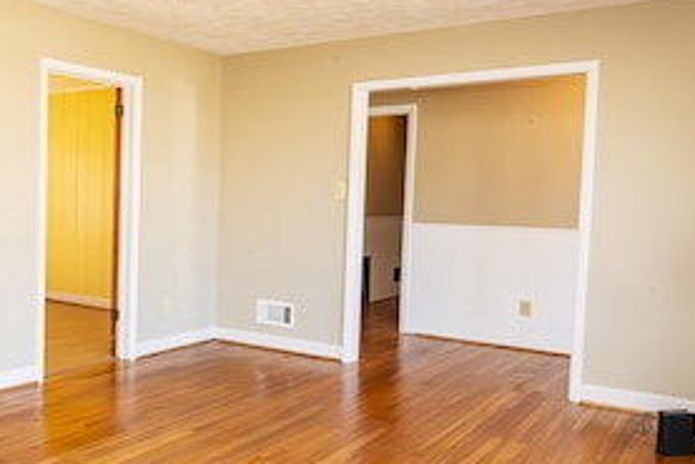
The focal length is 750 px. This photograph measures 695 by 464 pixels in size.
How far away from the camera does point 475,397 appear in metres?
4.91

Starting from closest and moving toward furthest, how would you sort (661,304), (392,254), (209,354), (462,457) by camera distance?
(462,457) → (661,304) → (209,354) → (392,254)

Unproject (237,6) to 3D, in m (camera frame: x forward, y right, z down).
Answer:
(4.52, -0.69, -1.37)

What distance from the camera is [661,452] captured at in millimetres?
4000

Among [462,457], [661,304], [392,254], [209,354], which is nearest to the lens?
[462,457]

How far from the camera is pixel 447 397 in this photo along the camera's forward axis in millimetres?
4867

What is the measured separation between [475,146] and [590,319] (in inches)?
91.0

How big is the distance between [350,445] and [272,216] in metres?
2.55

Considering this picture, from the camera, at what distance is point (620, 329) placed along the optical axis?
15.9ft

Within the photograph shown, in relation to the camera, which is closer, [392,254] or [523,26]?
[523,26]

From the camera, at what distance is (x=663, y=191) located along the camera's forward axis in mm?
4704

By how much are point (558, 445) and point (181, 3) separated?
10.5 feet

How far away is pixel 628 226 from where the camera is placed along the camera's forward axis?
15.7 feet

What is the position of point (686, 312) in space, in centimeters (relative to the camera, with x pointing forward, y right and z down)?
(468, 182, 46)

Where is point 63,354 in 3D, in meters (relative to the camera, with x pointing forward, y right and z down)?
(5.25, -2.11, 0.92)

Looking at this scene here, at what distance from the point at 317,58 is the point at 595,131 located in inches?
79.2

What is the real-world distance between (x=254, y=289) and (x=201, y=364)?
0.94 meters

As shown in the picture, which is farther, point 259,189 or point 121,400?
point 259,189

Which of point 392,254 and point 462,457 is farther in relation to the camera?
point 392,254

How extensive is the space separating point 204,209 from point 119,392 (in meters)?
1.99

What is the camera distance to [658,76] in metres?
4.71

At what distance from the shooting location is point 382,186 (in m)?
8.46

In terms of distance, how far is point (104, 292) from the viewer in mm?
7343
